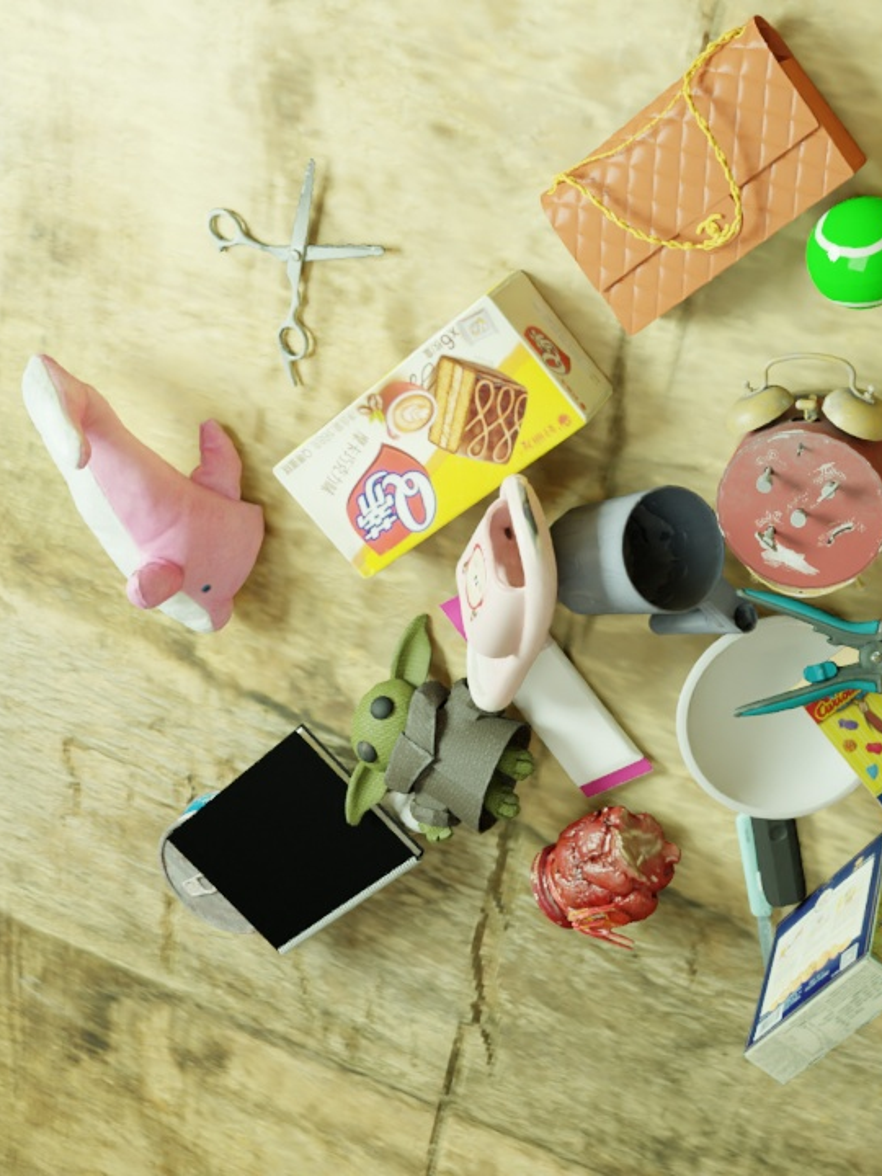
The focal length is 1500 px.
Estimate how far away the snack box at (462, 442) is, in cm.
105.4
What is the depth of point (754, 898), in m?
1.169
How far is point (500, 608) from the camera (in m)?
1.016
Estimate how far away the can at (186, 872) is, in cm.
136.0
